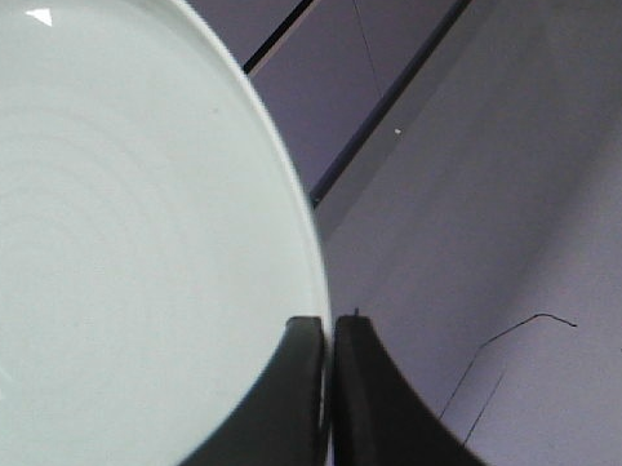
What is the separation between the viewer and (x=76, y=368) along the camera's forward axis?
0.185m

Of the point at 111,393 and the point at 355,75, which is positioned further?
the point at 355,75

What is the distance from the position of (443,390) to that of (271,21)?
2.413 feet

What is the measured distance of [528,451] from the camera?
1.083 m

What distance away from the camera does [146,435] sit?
0.579 ft

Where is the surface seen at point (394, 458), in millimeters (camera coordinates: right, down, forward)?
(9, 25, 74)

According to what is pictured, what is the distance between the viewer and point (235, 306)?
17.1 cm

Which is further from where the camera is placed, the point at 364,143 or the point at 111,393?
the point at 364,143

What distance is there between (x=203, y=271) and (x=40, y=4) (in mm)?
91

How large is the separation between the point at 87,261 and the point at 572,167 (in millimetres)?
1328

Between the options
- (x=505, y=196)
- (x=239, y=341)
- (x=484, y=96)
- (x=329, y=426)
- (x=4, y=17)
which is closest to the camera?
(x=329, y=426)

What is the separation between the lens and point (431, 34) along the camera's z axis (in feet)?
5.188

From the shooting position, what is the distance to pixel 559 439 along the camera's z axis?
1076 mm

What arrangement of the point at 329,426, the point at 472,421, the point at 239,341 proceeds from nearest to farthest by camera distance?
1. the point at 329,426
2. the point at 239,341
3. the point at 472,421

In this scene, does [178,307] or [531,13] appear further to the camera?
[531,13]

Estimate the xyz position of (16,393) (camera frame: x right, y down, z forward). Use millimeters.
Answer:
(-83, 45, 190)

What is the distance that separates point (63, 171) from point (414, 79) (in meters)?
1.550

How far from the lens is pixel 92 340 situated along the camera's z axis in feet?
0.605

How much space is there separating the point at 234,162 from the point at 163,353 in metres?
0.055

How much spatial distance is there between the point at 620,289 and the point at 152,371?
1170mm

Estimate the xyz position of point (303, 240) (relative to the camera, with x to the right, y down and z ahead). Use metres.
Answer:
(-0.002, 0.002, 0.163)

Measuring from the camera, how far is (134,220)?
181mm

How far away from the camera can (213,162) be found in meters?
0.174
